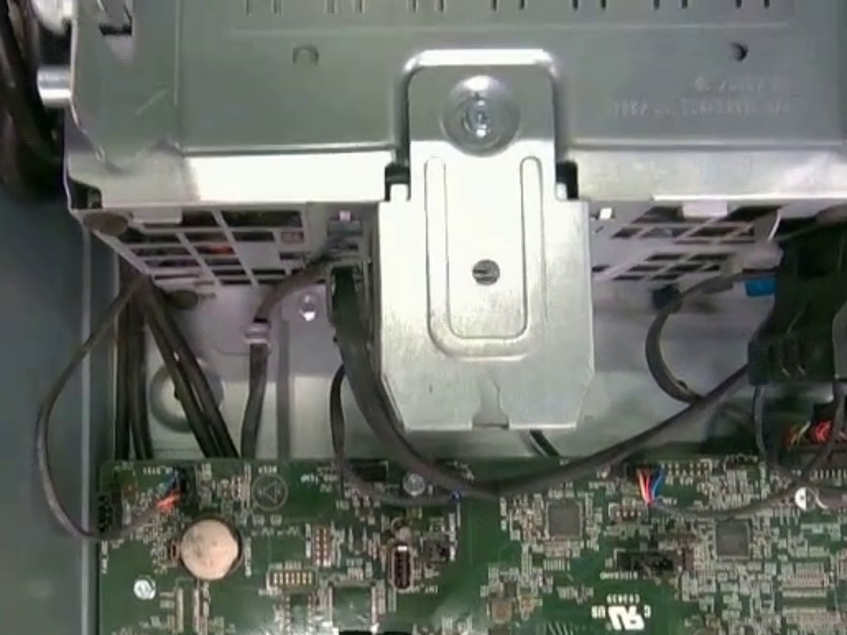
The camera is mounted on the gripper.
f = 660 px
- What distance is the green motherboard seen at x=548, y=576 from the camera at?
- 22.5 cm
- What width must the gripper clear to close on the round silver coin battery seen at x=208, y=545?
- 2.1 cm
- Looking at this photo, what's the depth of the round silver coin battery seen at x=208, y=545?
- 22.1 cm
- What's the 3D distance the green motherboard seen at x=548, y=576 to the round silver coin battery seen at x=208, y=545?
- 11.8 cm
